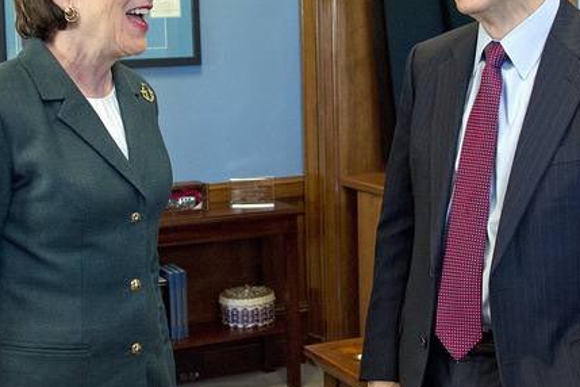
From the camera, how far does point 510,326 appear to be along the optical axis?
1.64 meters

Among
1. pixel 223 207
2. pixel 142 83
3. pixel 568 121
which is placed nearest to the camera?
pixel 568 121

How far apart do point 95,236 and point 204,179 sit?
2.95m

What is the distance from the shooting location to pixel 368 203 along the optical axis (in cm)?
454

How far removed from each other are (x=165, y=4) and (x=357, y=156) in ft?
3.52

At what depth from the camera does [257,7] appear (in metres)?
4.68

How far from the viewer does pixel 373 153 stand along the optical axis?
481 cm

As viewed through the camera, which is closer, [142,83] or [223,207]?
[142,83]

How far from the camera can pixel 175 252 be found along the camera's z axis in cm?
463

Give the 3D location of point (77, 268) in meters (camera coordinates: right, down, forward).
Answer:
(-0.33, 0.12, 1.69)

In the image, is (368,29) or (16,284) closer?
(16,284)

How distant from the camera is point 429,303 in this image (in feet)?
5.75

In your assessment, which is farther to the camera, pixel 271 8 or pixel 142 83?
pixel 271 8

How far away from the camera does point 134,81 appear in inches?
76.8

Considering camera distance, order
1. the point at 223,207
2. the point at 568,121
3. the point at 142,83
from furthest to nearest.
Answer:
the point at 223,207
the point at 142,83
the point at 568,121

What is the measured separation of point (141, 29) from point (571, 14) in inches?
28.5

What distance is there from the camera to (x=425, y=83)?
74.5 inches

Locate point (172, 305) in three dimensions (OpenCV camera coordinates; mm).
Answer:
(-472, 447, 4355)

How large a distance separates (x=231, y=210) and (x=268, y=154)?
42cm

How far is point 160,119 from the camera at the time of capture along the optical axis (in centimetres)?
450

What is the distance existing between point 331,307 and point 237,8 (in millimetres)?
1392

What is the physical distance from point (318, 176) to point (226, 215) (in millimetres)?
611

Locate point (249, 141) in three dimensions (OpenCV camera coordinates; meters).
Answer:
(-0.18, -0.23, 4.73)
